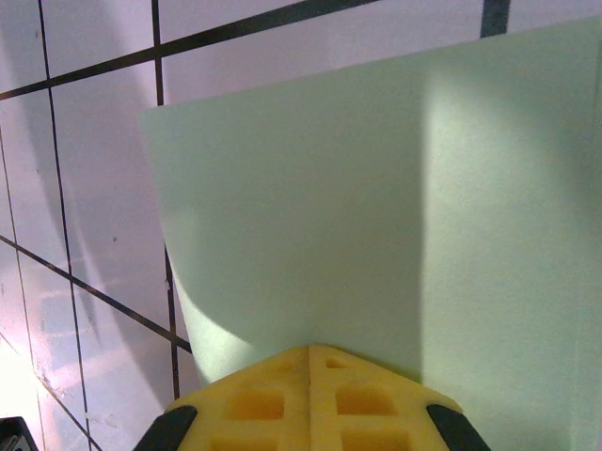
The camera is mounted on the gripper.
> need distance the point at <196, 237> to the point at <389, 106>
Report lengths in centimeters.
It's about 6.8 cm.
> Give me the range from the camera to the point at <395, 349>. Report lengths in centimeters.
I'd say 7.8 cm.
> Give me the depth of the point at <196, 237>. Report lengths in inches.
Looks like 4.3 in.
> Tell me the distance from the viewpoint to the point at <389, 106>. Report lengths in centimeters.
Maybe 6.8 cm.
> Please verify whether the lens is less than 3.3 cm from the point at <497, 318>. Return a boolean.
false
